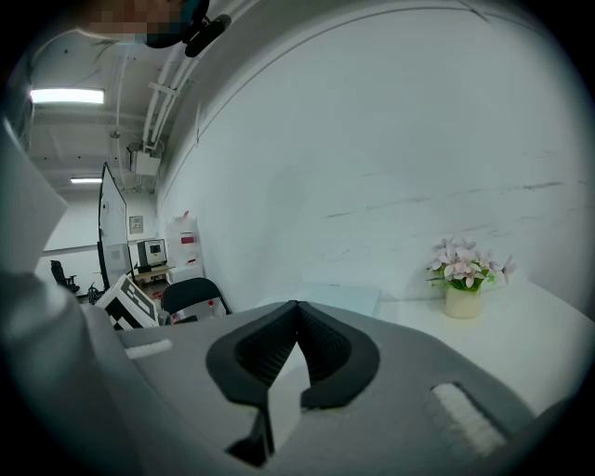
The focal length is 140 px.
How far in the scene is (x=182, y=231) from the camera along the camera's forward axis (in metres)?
1.05

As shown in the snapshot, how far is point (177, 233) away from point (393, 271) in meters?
1.50

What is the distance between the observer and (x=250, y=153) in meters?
0.67

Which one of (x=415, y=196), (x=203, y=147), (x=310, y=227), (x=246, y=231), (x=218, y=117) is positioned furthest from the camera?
(x=203, y=147)

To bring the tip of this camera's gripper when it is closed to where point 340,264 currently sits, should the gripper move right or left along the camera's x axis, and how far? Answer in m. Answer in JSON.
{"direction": "right", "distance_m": 0.156}

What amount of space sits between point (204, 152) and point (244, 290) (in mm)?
1198

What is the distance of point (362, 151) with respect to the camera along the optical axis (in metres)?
0.40

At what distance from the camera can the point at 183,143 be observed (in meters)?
1.41

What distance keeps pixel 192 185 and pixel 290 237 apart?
4.148 feet

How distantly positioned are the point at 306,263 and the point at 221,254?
2.179 ft

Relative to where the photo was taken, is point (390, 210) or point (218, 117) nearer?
point (390, 210)

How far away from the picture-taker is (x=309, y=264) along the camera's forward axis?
539 millimetres

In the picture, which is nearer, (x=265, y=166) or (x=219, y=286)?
(x=265, y=166)

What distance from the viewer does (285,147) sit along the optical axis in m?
0.55

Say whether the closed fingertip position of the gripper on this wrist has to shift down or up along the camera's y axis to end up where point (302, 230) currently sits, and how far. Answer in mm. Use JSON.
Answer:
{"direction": "up", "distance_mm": 75}

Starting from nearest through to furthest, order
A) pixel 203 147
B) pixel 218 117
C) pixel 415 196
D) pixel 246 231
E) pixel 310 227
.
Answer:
1. pixel 415 196
2. pixel 310 227
3. pixel 246 231
4. pixel 218 117
5. pixel 203 147

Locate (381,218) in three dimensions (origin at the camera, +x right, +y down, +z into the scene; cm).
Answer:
(25.7, -5.4, 39.2)

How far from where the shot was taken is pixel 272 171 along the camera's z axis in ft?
1.96

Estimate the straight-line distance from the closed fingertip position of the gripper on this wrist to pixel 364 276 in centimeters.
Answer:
40.4

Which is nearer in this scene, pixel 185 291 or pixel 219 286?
pixel 185 291

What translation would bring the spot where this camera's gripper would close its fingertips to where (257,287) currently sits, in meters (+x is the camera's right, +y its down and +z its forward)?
(-0.208, 0.229, 0.612)

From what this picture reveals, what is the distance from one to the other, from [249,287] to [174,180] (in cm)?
214.3

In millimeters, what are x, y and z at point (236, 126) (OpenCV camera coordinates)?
(-394, -702, 731)

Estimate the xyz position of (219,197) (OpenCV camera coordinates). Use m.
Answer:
(-0.525, -0.257, 0.861)

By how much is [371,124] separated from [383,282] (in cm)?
52.5

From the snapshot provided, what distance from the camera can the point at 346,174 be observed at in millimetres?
436

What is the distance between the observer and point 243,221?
738 mm
